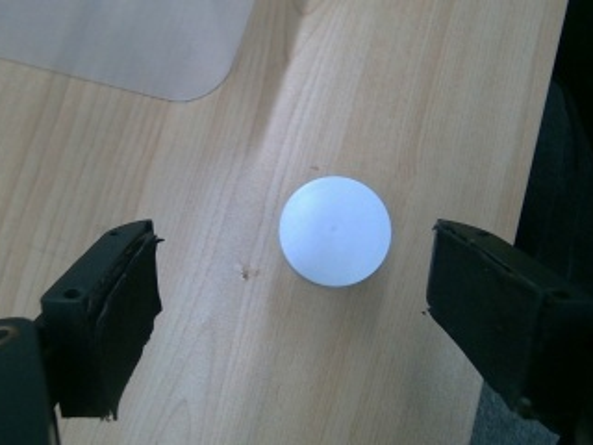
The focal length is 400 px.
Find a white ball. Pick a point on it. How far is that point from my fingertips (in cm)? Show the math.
Where the fingertips would meet: pixel (284, 249), depth ~ 11.4 cm
White ball: pixel (336, 227), depth ~ 14.5 cm
Forward = object depth - fingertip depth = 14.5 - 11.4 = 3.1 cm
Right of the fingertips ~ 2.1 cm
Down from the fingertips ~ -0.6 cm
Straight-line distance = sqrt(forward**2 + right**2 + down**2) = sqrt(3.1**2 + 2.1**2 + (-0.6)**2) = 3.8 cm
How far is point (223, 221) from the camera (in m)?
0.205
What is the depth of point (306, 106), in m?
0.208
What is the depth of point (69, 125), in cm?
22.6
